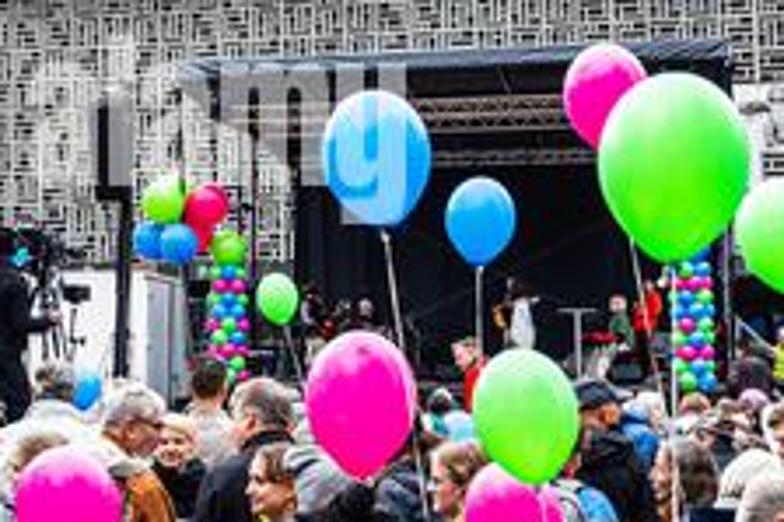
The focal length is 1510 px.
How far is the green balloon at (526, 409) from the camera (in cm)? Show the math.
Opposite edges: (530, 349), (530, 484)
Physical size ≈ 34.4 cm
Apparent size = 484 - 349 = 135 px
Distance = focal length * physical size / apparent size = 1510 * 34.4 / 135 = 384.8 cm
